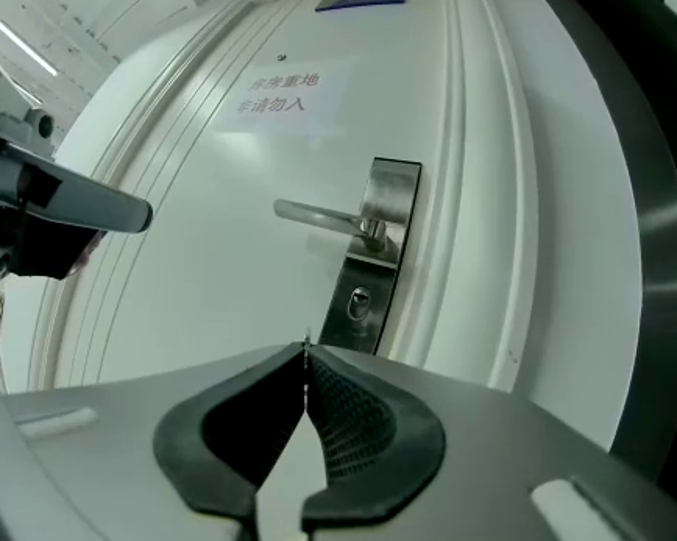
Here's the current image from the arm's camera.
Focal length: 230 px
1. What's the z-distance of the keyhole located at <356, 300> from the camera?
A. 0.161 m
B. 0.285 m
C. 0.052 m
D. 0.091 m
B
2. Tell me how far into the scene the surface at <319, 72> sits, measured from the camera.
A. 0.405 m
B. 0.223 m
A
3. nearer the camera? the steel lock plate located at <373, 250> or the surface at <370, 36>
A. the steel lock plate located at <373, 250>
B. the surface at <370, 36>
A
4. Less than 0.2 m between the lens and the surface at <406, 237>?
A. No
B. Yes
A
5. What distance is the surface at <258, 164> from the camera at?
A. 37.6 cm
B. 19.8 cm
A
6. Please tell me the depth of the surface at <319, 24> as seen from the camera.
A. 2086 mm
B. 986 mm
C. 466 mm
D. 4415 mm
C
